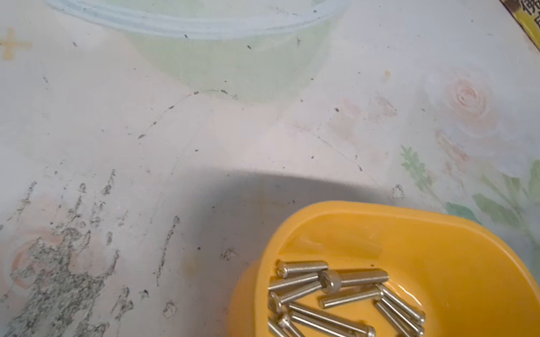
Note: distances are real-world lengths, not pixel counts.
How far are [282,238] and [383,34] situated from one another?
0.267m

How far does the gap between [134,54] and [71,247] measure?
0.130 metres

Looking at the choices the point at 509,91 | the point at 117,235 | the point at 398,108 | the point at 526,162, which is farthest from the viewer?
the point at 509,91

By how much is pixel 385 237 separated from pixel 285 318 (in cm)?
7.1

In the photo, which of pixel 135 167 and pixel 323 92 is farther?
pixel 323 92

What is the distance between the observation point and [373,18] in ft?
1.213

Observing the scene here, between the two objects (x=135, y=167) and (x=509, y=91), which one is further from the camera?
(x=509, y=91)

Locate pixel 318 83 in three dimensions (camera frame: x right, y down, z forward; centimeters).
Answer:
(3.4, -6.1, 30.4)

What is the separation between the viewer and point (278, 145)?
0.263m

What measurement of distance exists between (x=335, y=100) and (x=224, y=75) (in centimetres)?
9.3

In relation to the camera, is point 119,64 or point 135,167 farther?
point 119,64

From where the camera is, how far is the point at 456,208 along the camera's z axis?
32.0cm

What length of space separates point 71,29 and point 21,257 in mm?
143

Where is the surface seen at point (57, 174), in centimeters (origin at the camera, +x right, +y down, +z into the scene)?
(-12.1, 0.3, 18.6)

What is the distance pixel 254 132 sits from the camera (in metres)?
0.259

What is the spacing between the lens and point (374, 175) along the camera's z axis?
294mm

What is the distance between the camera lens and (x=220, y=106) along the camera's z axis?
0.832 feet

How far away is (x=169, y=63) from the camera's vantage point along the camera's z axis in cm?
24.9

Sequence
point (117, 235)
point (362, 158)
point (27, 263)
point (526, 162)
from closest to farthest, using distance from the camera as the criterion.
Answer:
point (27, 263), point (117, 235), point (362, 158), point (526, 162)

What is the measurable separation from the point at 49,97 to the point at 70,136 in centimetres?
2.8

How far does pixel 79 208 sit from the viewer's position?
0.608 ft

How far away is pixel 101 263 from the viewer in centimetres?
18.0

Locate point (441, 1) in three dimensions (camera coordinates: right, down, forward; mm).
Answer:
(169, -159, 431)
